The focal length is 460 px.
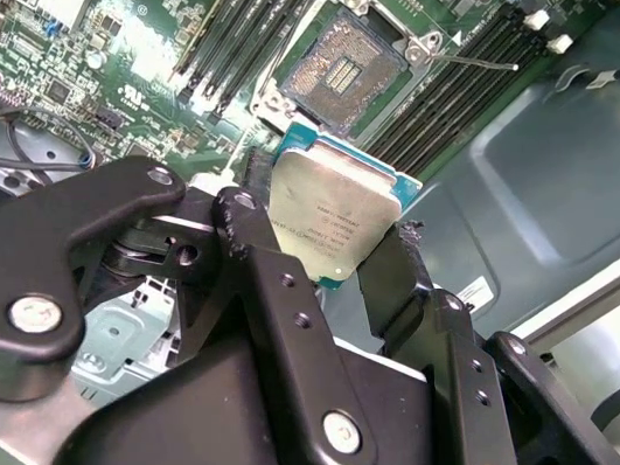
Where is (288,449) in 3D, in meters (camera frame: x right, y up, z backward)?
(-0.003, -0.029, -0.061)

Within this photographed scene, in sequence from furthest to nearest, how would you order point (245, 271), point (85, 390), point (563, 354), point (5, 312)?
point (563, 354) > point (85, 390) > point (245, 271) > point (5, 312)

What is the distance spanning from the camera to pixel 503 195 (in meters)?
0.25

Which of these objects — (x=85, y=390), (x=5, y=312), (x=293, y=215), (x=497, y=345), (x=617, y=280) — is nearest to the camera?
(x=5, y=312)

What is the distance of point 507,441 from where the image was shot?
0.08m

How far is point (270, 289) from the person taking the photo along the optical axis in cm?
8.1

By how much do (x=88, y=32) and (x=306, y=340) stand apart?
0.26 meters

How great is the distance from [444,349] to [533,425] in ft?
0.09

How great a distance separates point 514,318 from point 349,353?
0.14m

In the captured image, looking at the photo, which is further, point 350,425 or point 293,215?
point 293,215

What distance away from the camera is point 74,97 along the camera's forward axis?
27.8 cm

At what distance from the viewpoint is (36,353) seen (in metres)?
0.06

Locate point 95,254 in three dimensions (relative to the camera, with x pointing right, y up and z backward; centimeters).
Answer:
(-4.1, -0.4, -8.6)

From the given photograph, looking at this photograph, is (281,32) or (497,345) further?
(281,32)

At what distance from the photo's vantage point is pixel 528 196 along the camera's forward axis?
23.7 cm

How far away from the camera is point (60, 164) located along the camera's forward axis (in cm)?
29.1

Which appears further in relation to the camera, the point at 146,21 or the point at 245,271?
the point at 146,21

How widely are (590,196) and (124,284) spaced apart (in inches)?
7.73

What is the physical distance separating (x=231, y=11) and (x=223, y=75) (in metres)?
0.04

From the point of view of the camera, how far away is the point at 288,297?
0.08m

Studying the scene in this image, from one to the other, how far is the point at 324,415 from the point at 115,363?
0.890 ft

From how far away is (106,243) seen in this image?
8.9 cm

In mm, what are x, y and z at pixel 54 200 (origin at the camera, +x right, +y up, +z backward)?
(-46, 6, -81)
